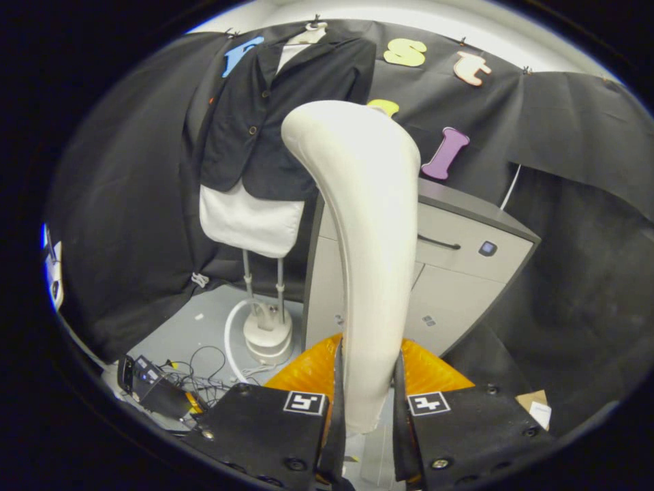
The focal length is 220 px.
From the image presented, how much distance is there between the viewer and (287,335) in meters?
0.803

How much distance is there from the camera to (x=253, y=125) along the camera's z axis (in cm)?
45.4

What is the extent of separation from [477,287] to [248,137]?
74.3cm

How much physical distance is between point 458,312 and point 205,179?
0.848 meters

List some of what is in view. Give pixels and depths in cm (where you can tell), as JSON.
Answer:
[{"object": "dark jacket", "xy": [271, 115], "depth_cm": 44.4}, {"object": "white padded form", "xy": [251, 221], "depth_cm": 57.0}, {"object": "white hose", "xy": [230, 341]}, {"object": "white garment steamer", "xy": [366, 224]}, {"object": "grey cabinet", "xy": [469, 266], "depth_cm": 44.0}]

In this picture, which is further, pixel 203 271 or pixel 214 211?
pixel 203 271

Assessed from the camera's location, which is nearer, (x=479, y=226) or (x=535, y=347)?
(x=479, y=226)

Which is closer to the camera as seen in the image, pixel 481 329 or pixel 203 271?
pixel 481 329

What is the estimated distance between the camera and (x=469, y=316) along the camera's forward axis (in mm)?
519

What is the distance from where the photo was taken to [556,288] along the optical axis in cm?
43.1

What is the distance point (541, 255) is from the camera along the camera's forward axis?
21.02 inches

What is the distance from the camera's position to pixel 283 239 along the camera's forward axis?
586 mm

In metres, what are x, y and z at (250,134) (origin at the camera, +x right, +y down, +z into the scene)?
(-0.212, -0.315, 0.465)

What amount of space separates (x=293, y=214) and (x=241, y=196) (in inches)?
6.16

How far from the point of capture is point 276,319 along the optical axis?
0.861m

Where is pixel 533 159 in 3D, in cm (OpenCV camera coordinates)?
(79.3, -41.6, 50.7)

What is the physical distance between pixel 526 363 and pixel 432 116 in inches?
50.97

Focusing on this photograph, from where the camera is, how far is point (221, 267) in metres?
1.410
